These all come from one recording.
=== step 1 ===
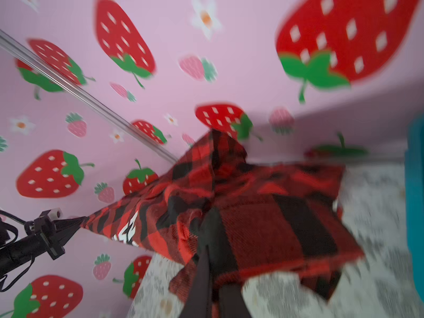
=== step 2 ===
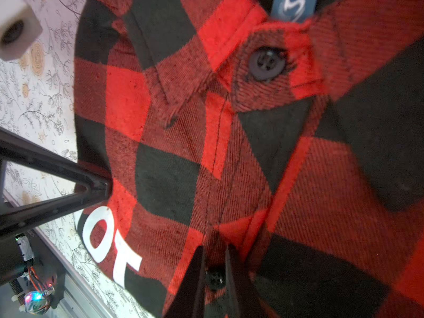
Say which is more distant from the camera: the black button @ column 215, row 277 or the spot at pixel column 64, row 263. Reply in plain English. Of the black button @ column 215, row 277 and the spot at pixel column 64, row 263, the more remote from the camera is the spot at pixel column 64, row 263.
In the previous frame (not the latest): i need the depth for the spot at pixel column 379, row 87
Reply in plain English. The depth of the spot at pixel column 379, row 87 is 28.7 cm.
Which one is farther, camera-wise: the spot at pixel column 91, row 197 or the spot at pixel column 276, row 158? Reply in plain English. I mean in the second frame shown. Depth comparison of the spot at pixel column 91, row 197 and the spot at pixel column 276, row 158: the farther is the spot at pixel column 91, row 197.
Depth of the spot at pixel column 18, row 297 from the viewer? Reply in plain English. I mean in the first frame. From the look of it, the spot at pixel column 18, row 297 is 60.7 cm from the camera.
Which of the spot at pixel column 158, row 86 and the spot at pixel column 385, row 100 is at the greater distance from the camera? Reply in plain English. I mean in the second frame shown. Comparing how far the spot at pixel column 158, row 86 and the spot at pixel column 385, row 100 are from the camera, the farther is the spot at pixel column 158, row 86.
